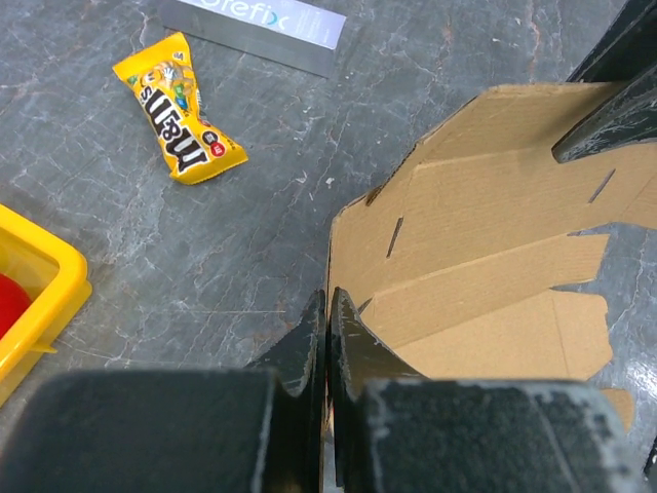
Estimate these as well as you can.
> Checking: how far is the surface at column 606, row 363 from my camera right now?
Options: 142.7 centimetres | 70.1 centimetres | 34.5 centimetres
34.5 centimetres
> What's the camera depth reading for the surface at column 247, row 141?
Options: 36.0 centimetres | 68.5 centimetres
36.0 centimetres
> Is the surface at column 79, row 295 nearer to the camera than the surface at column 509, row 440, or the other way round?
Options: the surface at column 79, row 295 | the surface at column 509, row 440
the surface at column 509, row 440
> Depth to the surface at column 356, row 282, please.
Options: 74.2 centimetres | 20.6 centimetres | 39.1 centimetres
20.6 centimetres
